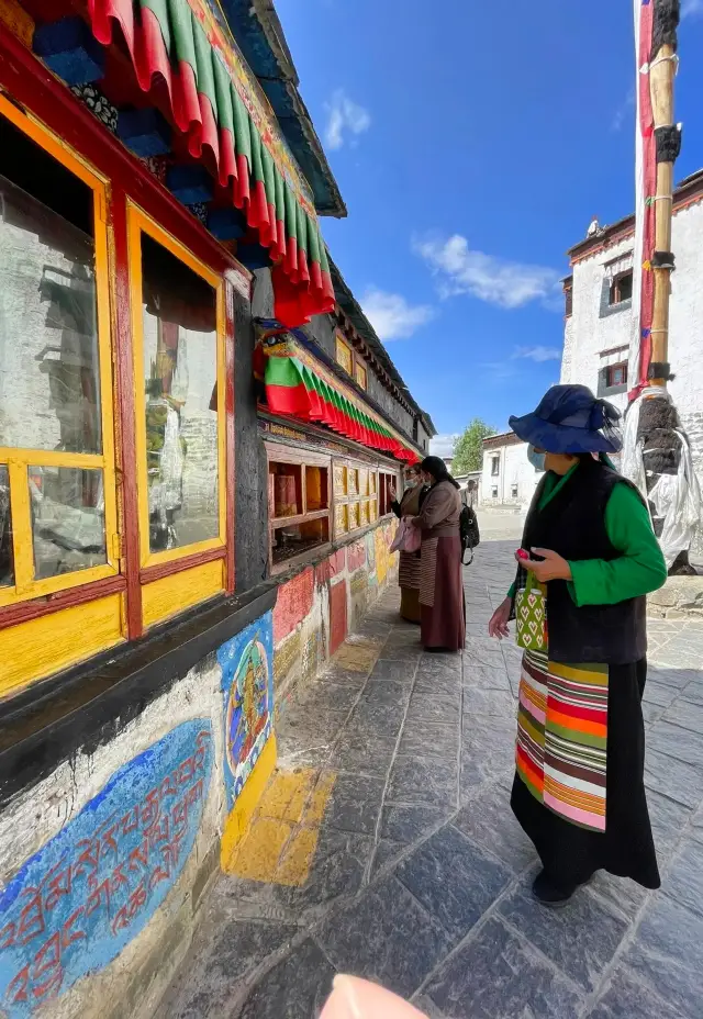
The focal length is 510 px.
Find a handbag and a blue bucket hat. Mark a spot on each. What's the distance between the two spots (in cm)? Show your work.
Handbag: at (532, 615), depth ≈ 161.1 cm
Blue bucket hat: at (570, 423), depth ≈ 152.7 cm
Difference in the image plane ≈ 60.5 cm
Depth difference = 161.1 - 152.7 = 8.4 cm
Distance = √(difference in the image plane² + depth difference²) = √(60.5² + 8.4²) = 61.1 cm
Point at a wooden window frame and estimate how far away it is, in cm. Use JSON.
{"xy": [137, 348], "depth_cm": 141.4}
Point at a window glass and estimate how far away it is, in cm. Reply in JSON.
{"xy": [179, 401], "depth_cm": 166.8}
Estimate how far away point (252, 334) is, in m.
2.165
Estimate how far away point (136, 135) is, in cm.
129.4
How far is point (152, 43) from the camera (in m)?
1.003
